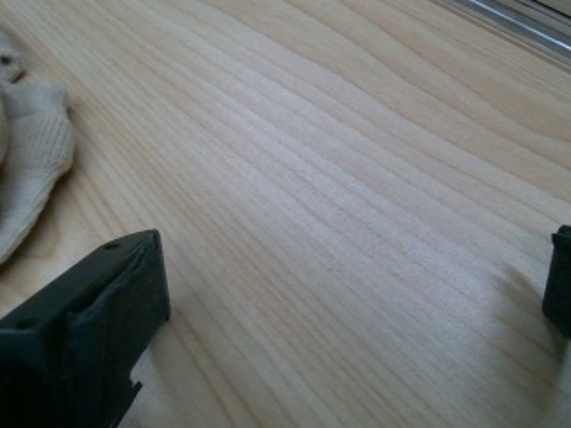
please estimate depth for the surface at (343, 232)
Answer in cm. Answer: That's 10.4 cm.
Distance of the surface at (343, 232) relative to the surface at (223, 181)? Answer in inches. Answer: That's roughly 1.5 in.
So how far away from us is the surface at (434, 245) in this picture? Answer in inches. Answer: Close to 3.9 in.
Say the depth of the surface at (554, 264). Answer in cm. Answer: The camera is 7.7 cm from the surface at (554, 264).
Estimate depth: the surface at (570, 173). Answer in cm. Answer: 10.6 cm from the camera.
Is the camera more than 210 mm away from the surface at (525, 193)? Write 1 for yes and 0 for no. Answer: 0
